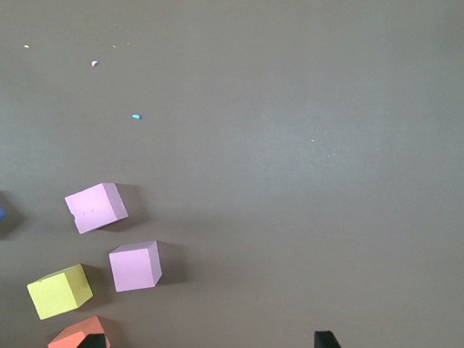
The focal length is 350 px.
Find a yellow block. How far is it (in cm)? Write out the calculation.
Location: (61, 292)
Edges: (53, 273), (67, 310)
Span in the image = √((67 − 53)² + (310 − 273)²) = 40 px
Actual span ≈ 6.2 cm
Distance = focal length × actual span ÷ span in the image = 350 × 6.2 ÷ 40 = 54.2 cm
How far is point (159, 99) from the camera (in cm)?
56.7
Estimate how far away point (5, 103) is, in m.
0.571
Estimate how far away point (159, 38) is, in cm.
56.0
